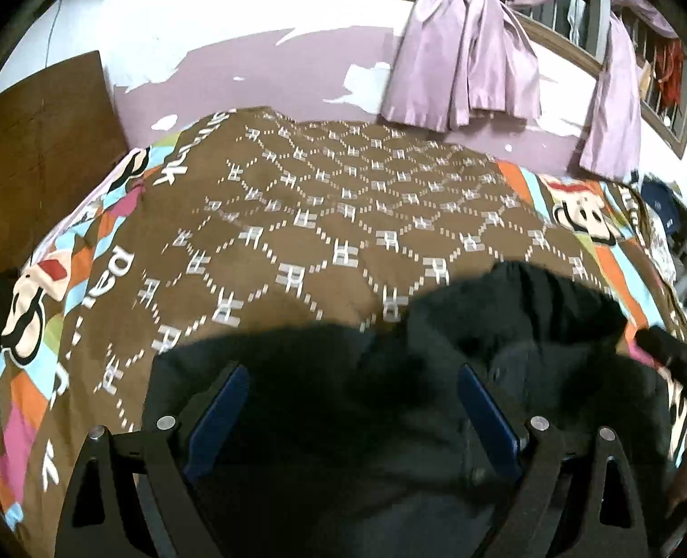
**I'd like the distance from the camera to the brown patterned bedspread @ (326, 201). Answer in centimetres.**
39.0 centimetres

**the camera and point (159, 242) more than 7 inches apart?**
yep

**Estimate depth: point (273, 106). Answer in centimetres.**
72.3 centimetres

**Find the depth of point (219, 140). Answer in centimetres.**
47.3 centimetres

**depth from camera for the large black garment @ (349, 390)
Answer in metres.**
0.165 metres

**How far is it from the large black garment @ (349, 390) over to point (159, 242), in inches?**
12.5 inches

